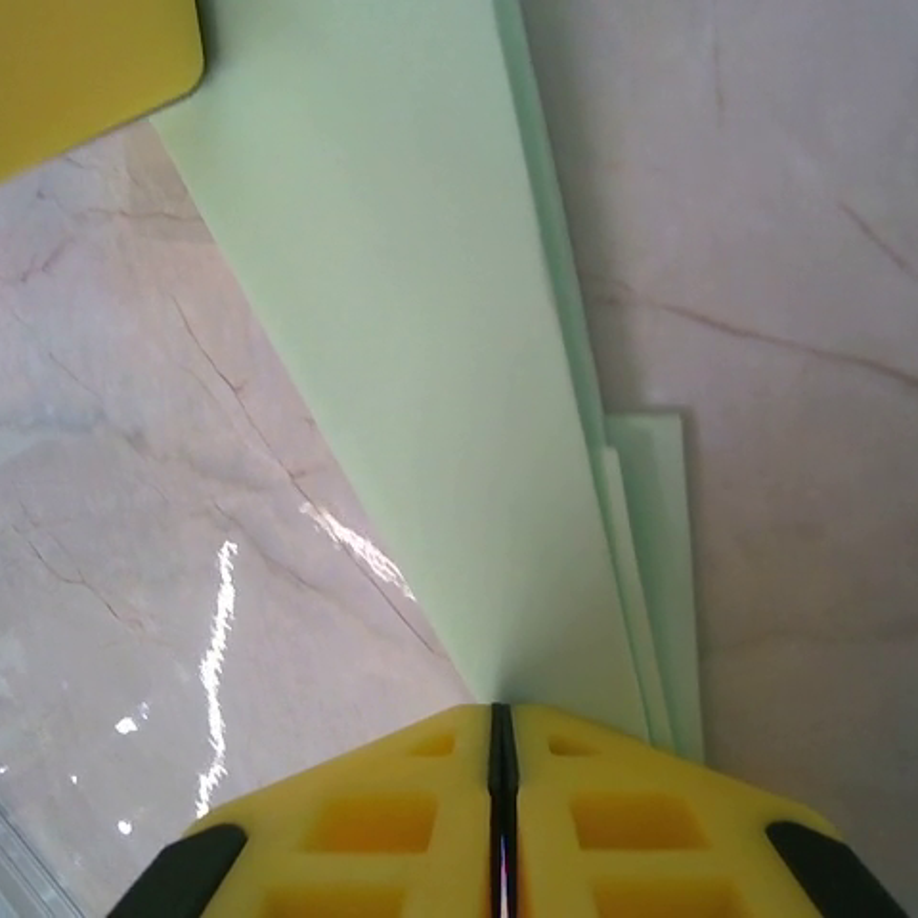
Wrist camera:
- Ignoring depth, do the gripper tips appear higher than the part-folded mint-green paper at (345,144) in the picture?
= no
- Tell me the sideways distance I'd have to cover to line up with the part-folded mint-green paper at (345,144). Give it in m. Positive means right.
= -0.017
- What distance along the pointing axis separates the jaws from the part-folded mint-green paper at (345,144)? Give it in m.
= 0.016
